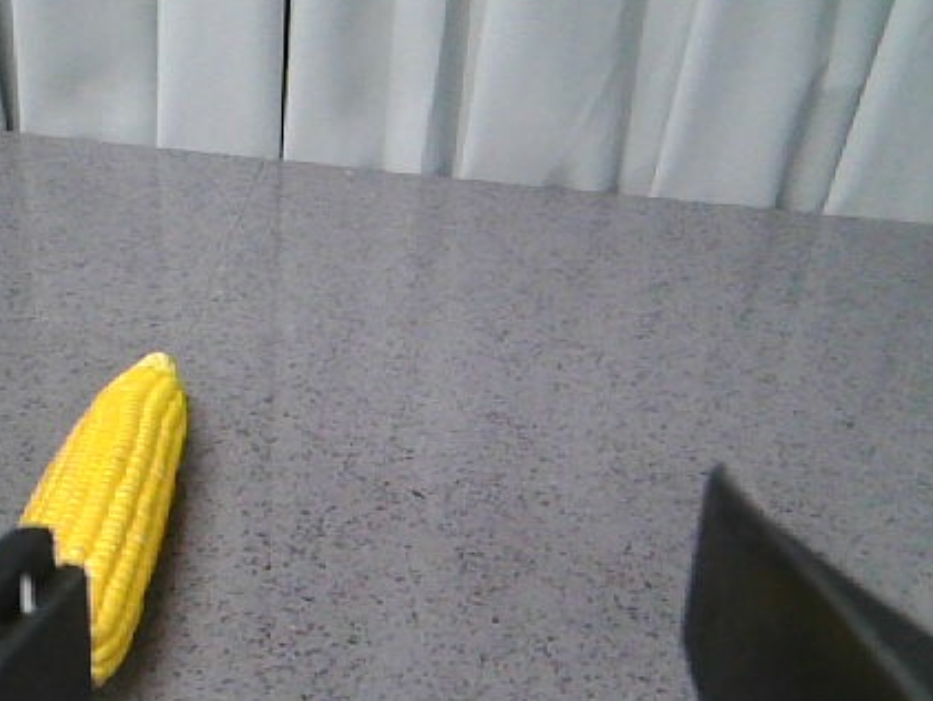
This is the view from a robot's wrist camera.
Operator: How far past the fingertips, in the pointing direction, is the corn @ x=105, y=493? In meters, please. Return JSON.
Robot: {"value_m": 0.235}
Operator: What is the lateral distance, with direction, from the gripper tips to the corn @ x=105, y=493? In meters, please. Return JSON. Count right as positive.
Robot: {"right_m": -0.094}
